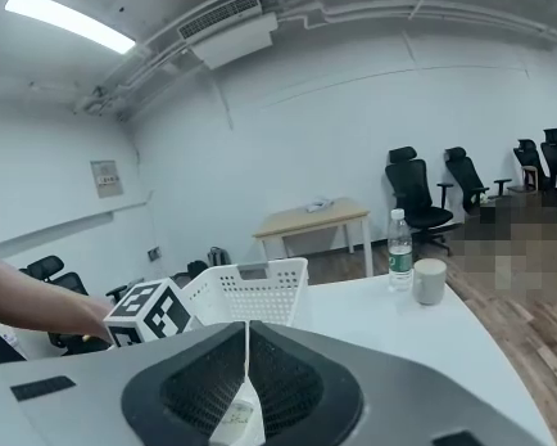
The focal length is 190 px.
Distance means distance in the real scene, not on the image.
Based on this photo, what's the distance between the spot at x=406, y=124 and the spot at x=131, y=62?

Approximately 11.6 ft.

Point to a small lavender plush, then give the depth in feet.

No small lavender plush in view, so I can't say.

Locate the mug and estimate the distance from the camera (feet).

x=426, y=279, 1.4 ft

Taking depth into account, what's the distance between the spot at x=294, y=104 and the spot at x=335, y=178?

Estimated: 3.5 ft.

